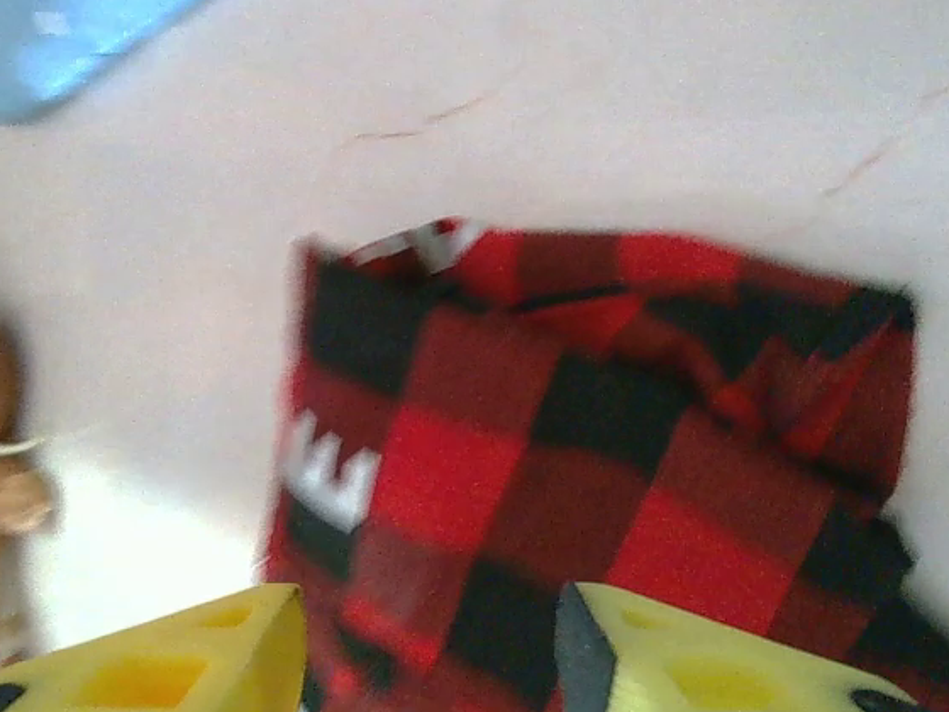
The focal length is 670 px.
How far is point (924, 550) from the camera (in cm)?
17.1
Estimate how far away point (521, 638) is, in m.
0.20
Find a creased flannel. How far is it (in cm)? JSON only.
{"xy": [599, 463], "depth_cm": 18.0}
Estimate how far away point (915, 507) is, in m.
0.17
